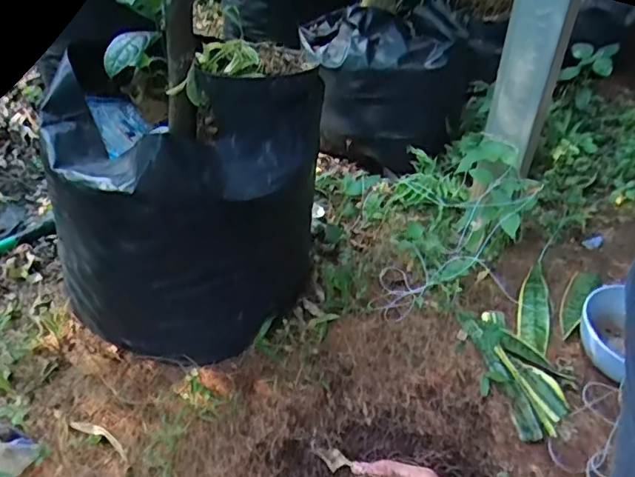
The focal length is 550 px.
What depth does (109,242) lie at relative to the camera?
62.2 centimetres

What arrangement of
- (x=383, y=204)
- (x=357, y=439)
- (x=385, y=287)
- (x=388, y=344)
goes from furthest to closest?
(x=383, y=204) > (x=385, y=287) > (x=388, y=344) > (x=357, y=439)

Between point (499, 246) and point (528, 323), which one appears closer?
point (528, 323)

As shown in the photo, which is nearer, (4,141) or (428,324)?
(428,324)

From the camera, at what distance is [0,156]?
44.55 inches

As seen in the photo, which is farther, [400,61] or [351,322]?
[400,61]

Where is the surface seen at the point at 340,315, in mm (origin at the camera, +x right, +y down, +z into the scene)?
(32, 110, 786)

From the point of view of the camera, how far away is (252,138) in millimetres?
621

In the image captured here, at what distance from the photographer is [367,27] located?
3.363 ft

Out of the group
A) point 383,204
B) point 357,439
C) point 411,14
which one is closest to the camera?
point 357,439

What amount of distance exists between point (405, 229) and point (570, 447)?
1.341ft

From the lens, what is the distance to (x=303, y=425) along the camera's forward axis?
2.116ft

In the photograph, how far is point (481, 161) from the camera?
32.06 inches

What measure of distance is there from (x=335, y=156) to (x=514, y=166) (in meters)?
0.449

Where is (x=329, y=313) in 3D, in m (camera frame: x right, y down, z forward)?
(0.017, 0.107, 0.781)

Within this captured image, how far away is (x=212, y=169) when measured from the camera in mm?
595

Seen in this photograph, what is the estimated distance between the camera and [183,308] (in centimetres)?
67.5

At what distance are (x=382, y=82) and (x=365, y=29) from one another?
0.103m

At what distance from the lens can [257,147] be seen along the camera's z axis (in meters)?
0.621

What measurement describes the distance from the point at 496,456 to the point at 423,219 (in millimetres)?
434

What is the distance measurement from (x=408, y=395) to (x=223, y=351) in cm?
24.2

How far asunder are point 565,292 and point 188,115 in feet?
1.974

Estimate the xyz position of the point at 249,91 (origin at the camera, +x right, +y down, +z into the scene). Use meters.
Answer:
(-0.075, -0.161, 0.601)
